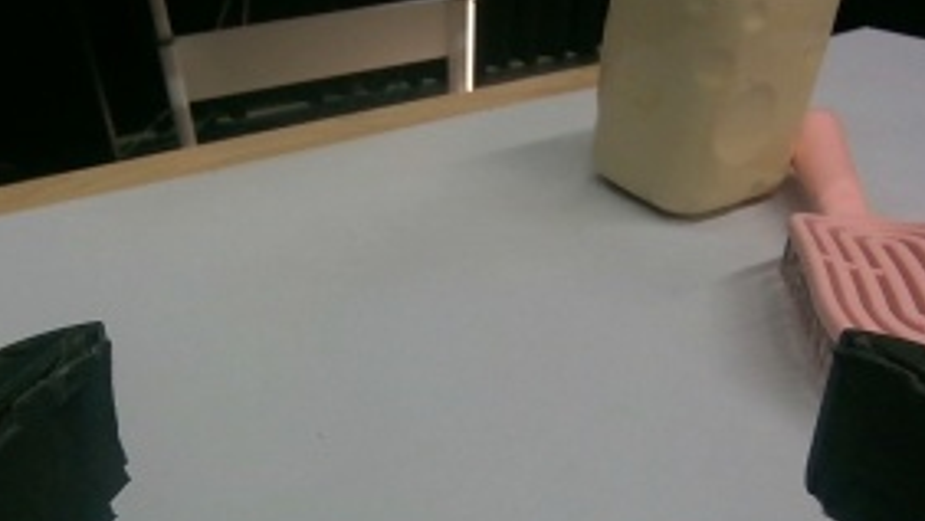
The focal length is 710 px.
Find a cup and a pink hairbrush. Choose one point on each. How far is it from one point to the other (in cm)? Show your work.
Cup: at (723, 11), depth ~ 29.8 cm
Pink hairbrush: at (920, 283), depth ~ 25.2 cm
Difference in the image plane ~ 12.8 cm
Depth difference = 29.8 - 25.2 = 4.6 cm
Straight-line distance = sqrt(difference in the image plane**2 + depth difference**2) = sqrt(12.8**2 + 4.6**2) = 13.6 cm
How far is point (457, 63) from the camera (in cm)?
185.1
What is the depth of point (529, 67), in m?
2.474
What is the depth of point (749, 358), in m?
0.272
